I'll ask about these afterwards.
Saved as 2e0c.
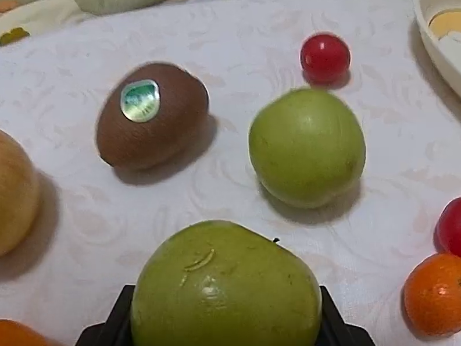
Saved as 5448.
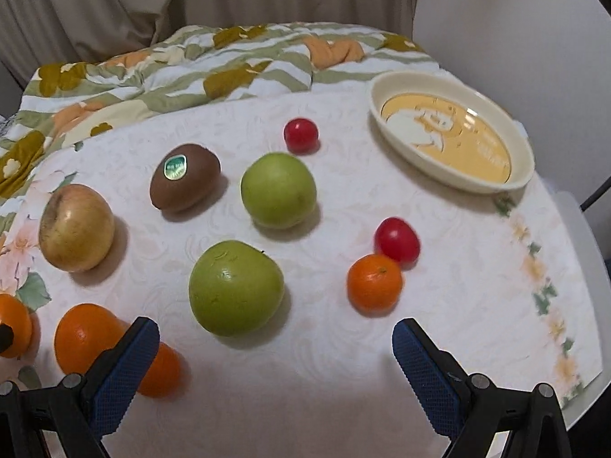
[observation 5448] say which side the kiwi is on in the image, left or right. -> left
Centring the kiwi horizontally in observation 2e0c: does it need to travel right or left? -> right
